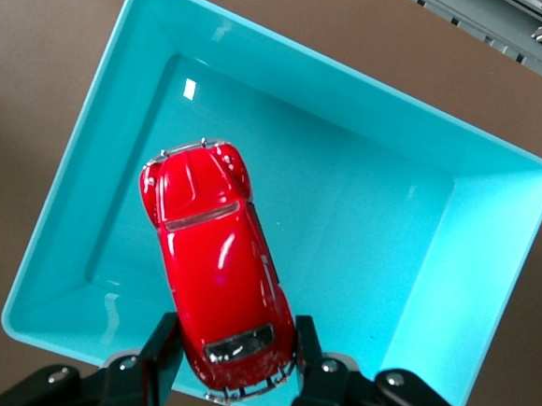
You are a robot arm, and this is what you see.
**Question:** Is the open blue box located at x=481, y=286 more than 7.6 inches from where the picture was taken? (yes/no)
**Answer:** Yes.

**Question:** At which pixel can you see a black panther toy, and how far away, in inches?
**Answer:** Not in this picture.

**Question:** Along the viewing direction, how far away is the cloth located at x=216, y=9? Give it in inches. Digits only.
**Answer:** No cloth in this image.

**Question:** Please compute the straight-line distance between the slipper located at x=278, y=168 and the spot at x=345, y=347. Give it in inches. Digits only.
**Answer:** Can't see any slipper.

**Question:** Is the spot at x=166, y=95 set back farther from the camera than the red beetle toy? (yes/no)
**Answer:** Yes.

